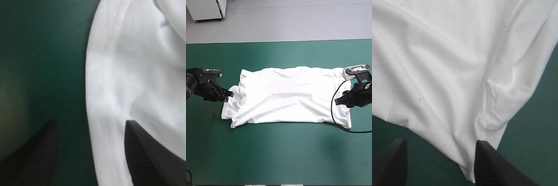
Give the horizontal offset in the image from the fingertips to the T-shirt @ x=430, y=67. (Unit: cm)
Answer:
1.3 centimeters left
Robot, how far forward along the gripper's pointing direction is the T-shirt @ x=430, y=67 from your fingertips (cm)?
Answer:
~18.4 centimeters
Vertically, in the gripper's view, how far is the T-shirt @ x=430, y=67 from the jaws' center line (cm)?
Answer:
0.7 centimeters up
